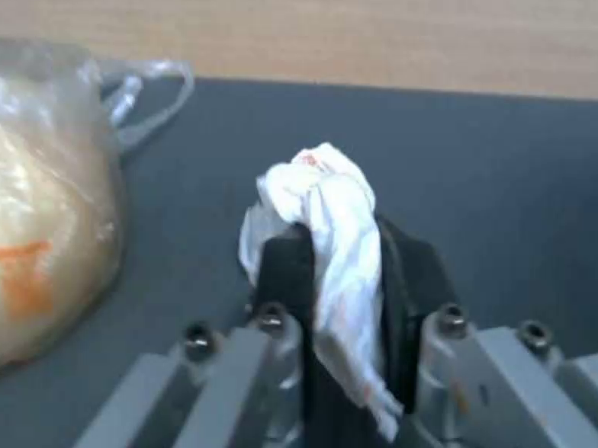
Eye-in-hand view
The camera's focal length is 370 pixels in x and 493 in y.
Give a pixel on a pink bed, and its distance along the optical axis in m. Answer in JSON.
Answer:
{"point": null, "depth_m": null}
